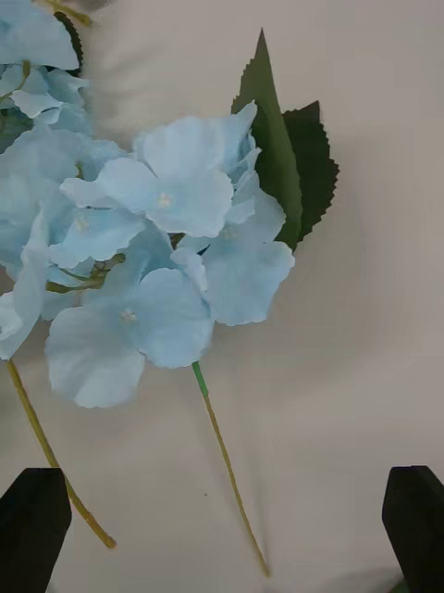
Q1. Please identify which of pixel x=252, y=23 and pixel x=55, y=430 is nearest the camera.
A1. pixel x=252, y=23

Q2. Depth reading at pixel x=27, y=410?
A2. approximately 26.1 centimetres

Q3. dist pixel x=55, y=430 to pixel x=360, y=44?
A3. approximately 30.8 centimetres

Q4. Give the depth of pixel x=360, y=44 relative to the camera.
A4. approximately 19.3 centimetres

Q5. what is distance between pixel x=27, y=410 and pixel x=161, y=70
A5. approximately 24.5 centimetres

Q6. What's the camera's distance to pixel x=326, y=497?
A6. approximately 22.2 centimetres

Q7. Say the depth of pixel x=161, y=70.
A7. approximately 21.7 centimetres

